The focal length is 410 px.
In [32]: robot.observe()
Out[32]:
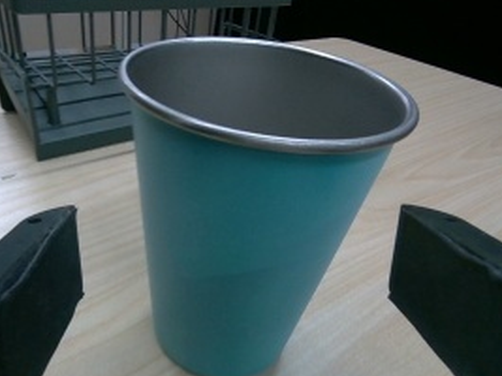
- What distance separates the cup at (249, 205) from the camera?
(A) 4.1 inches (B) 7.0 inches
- A
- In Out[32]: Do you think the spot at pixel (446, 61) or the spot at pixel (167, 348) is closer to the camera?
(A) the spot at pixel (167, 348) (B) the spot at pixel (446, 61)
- A
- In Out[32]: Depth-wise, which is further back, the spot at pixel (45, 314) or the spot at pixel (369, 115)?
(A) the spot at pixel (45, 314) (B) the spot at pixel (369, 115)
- B
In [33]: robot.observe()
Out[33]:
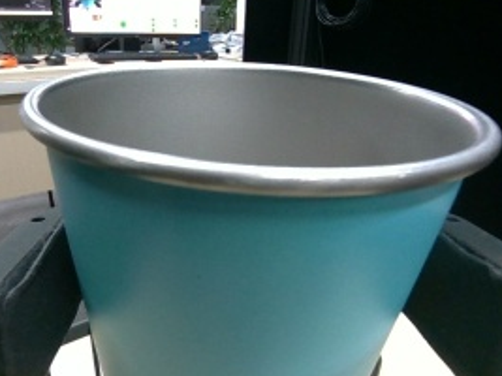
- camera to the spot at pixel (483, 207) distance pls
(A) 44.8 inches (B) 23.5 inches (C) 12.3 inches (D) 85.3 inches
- A
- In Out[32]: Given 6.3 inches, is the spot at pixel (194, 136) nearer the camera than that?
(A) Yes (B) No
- A
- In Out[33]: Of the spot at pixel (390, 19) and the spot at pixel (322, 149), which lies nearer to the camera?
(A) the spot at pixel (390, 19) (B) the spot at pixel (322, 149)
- B
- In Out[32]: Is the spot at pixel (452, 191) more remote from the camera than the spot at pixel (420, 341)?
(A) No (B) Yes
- B
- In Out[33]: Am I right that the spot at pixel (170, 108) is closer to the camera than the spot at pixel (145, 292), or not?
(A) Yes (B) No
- B
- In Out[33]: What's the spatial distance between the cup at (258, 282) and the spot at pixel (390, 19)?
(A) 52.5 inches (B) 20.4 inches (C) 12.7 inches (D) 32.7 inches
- A
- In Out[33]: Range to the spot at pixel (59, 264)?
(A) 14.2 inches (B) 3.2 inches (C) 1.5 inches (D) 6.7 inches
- B
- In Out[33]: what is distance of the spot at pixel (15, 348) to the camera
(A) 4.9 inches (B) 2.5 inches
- B
